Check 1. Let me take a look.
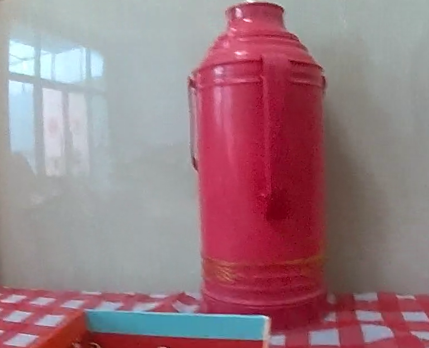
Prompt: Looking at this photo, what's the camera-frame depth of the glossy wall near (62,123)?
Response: Its depth is about 0.627 metres.

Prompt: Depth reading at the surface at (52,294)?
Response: Depth: 0.570 metres.

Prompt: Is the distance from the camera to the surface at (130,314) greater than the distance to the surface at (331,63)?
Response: No

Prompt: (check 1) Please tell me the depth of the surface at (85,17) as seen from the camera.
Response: Close to 0.617 metres.

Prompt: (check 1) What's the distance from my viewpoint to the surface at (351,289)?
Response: Looks like 0.531 metres.

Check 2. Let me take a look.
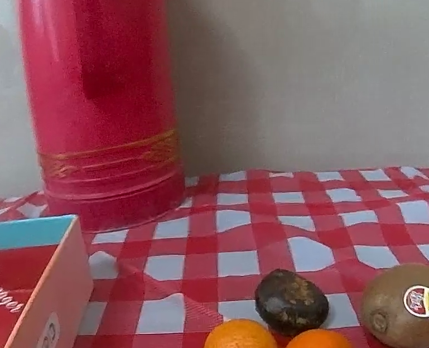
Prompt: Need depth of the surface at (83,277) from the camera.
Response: 0.263 metres.

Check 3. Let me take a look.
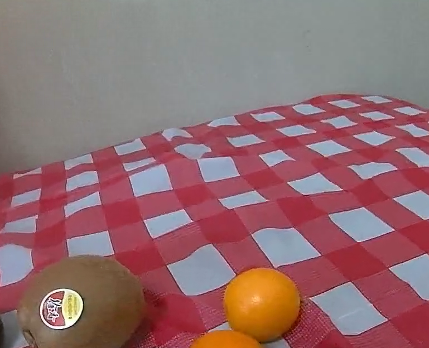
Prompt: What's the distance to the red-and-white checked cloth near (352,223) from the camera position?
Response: Around 0.253 metres.

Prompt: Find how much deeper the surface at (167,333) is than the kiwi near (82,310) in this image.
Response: Just about 0.029 metres.

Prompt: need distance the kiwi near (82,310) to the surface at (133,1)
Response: It's about 0.372 metres.

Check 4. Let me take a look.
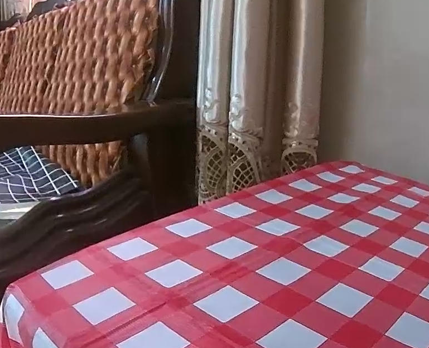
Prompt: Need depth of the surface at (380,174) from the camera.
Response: Looks like 0.585 metres.

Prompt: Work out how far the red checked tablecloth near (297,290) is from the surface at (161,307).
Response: Close to 0.097 metres.

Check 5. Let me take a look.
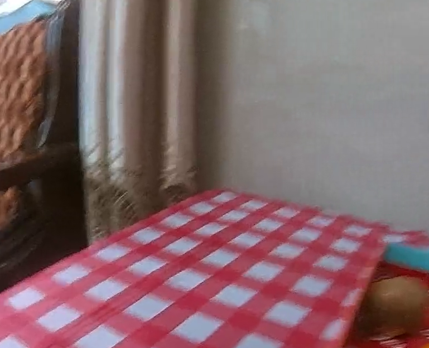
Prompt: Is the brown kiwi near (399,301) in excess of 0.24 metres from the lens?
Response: Yes

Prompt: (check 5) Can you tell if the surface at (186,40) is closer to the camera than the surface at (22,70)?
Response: Yes

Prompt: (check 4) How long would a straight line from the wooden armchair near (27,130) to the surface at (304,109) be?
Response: That's roughly 0.424 metres.

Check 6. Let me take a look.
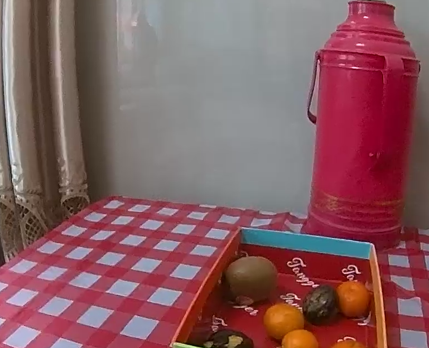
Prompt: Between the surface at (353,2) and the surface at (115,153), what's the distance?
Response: Straight line: 0.532 metres.

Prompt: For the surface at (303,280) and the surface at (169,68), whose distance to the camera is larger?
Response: The surface at (169,68), it's more distant.

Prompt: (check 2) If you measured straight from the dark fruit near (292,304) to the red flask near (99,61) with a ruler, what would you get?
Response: I'd say 0.234 metres.

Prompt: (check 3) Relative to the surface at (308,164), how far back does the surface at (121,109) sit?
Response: Around 0.125 metres deeper.

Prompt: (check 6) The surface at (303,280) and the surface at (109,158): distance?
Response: It comes to 0.504 metres.

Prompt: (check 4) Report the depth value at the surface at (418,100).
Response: 0.588 metres, roughly.

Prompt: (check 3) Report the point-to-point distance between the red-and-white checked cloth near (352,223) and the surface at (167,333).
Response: 0.138 metres or so.

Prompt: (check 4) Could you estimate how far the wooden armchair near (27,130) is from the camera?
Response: It's about 0.551 metres away.

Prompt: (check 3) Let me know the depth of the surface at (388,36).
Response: 0.549 metres, roughly.

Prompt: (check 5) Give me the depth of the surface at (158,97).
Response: It's about 0.722 metres away.

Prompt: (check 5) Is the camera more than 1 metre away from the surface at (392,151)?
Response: No

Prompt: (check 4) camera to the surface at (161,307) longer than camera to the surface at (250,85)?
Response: No

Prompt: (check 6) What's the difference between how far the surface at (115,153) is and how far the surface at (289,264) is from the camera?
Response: By about 0.336 metres.

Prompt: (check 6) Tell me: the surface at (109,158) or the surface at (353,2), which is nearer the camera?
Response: Should be the surface at (353,2).

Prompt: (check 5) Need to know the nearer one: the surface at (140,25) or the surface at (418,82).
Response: The surface at (418,82), it seems.

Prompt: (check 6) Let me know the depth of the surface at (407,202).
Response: Depth: 0.668 metres.

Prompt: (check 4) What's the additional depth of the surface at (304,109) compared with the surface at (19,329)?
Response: Roughly 0.405 metres.

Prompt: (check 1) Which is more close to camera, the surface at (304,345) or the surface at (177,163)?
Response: The nearer one is the surface at (304,345).

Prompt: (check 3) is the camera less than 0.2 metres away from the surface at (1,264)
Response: No

